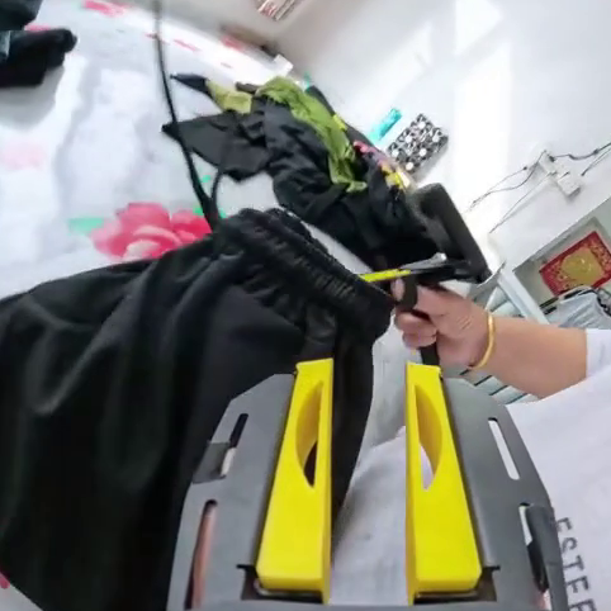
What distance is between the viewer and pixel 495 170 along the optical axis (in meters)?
1.86

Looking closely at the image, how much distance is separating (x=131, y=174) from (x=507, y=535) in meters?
0.56

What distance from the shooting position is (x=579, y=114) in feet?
4.83

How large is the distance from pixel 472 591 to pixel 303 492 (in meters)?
0.04

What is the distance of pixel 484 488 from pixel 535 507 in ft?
0.04

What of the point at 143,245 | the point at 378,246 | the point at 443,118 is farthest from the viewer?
the point at 443,118

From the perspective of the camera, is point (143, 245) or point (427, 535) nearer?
point (427, 535)

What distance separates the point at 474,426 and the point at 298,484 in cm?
4.9

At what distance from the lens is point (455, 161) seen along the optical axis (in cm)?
198.2

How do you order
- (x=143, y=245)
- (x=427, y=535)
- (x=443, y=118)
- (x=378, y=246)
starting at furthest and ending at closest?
1. (x=443, y=118)
2. (x=378, y=246)
3. (x=143, y=245)
4. (x=427, y=535)

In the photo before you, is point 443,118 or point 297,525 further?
point 443,118

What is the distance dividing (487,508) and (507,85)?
93.21 inches

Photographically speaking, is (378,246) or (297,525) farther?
(378,246)

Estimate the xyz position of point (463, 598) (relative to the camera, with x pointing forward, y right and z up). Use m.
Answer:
(0.047, 0.028, -0.055)

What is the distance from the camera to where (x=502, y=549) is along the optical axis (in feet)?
0.17

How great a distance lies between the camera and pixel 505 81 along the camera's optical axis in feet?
5.48

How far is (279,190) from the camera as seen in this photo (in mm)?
694

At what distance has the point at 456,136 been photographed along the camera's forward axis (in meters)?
1.93

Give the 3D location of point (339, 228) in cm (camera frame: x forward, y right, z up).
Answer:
(69.2, 6.2, 15.0)

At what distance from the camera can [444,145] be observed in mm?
1995

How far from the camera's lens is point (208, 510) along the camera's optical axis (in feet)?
0.23

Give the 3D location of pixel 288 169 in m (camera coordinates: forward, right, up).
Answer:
(0.741, -0.043, 0.287)

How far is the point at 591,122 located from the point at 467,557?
234.1 cm
